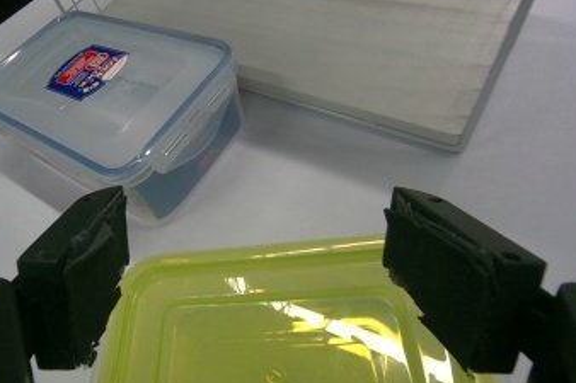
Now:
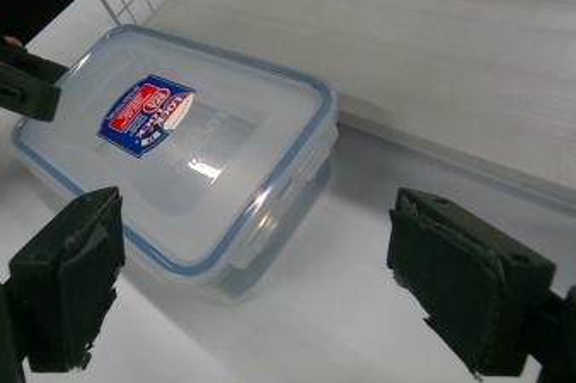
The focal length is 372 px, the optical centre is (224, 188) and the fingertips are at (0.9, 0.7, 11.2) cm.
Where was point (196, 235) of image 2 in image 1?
[122, 149]
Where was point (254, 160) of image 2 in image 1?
[170, 97]
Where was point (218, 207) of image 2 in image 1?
[139, 130]
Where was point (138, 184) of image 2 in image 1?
[78, 120]
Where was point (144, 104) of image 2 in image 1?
[86, 64]
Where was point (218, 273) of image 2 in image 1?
[141, 173]
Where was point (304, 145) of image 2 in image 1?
[209, 84]
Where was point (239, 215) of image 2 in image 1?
[156, 132]
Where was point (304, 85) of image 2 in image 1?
[211, 48]
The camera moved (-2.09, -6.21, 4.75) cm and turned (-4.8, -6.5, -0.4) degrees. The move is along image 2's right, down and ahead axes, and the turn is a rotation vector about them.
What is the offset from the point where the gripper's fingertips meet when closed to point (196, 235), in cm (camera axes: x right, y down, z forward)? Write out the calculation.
Match in image 1: (122, 149)
Lens distortion: small
With the camera's turn undone = (122, 149) rotated by (4.8, 6.5, 0.4) degrees = (166, 118)
Disparity in y = 118 - 235 = -117 px
Pixels from centre = 118 - 188 = -70 px
Depth = (focal length * move down - pixels from centre * move ahead) / disparity = (372 * (-6.21) - (-70) * 4.75) / (-117) = (-2310.12 - (-332.5)) / (-117) = -1977.62 / (-117) = 16.9 cm
Right of the camera = (x - centre x) * depth / focal length = (196 - 224) * 16.9 / 372 = -1.3 cm
Down from the camera = (y - centre y) * depth / focal length = (235 - 188) * 16.9 / 372 = 2.1 cm
From the fingertips = (right, down, depth) - fingertips = (-1.3, 2.1, 16.9) - (0.9, 0.7, 11.2) = (-2.2, 1.4, 5.7) cm
If I closed now, would that point be between the fingertips? no
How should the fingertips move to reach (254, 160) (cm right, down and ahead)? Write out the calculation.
Match in image 1: (170, 97)
Lens distortion: small
With the camera's turn undone = (170, 97) rotated by (4.8, 6.5, 0.4) degrees = (213, 64)
Disparity in y = 64 - 160 = -96 px
Pixels from centre = 64 - 188 = -124 px
Depth = (focal length * move down - pixels from centre * move ahead) / disparity = (372 * (-6.21) - (-124) * 4.75) / (-96) = (-2310.12 - (-589)) / (-96) = -1721.12 / (-96) = 17.9 cm
Right of the camera = (x - centre x) * depth / focal length = (254 - 224) * 17.9 / 372 = 1.4 cm
Down from the camera = (y - centre y) * depth / focal length = (160 - 188) * 17.9 / 372 = -1.3 cm
From the fingertips = (right, down, depth) - fingertips = (1.4, -1.3, 17.9) - (0.9, 0.7, 11.2) = (0.5, -2.0, 6.7) cm
If I closed now, would that point be between the fingertips? no
